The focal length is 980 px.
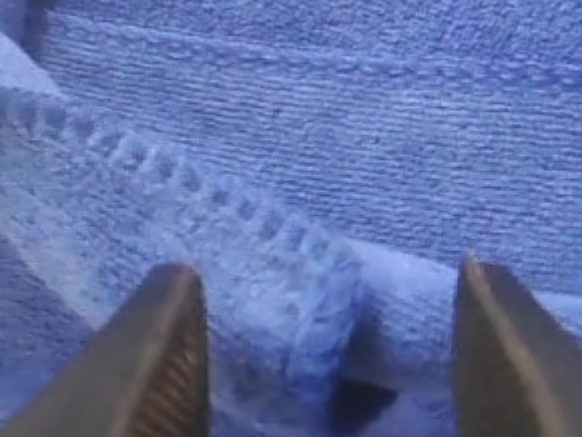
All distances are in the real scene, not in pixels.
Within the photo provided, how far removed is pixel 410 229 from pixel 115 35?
0.225 feet

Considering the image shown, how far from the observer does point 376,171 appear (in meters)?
0.167

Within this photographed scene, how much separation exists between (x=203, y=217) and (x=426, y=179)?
41 mm

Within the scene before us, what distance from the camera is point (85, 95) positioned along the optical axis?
0.189 meters

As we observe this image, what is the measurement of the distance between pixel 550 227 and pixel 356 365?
39 millimetres

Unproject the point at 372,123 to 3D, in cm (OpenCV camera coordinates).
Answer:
(1.4, -1.6, 16.7)

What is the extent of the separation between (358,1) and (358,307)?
0.190 ft

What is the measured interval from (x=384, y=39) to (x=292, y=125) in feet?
0.073

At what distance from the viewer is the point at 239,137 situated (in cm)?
17.6

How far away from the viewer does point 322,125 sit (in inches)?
6.70

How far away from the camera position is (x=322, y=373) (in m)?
0.134

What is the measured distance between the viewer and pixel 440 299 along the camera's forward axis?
139mm

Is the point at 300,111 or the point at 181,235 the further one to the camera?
the point at 300,111

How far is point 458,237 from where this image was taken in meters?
0.161

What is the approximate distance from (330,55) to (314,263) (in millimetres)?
48

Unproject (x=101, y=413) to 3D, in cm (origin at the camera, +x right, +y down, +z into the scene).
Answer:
(-1.7, 1.7, 9.1)

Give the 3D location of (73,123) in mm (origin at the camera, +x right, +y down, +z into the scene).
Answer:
(-33, -14, 150)

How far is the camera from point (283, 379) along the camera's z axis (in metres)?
0.136

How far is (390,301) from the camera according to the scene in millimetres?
140
